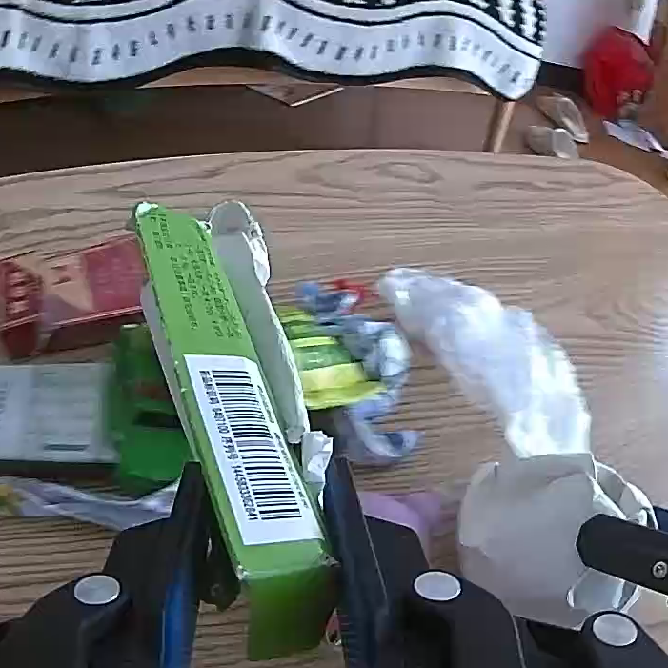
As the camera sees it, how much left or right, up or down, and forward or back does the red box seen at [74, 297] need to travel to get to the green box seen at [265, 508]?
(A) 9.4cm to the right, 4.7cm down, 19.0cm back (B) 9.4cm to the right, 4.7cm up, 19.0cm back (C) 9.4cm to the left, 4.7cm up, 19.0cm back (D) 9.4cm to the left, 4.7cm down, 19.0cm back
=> A
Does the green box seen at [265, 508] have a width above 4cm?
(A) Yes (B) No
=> B
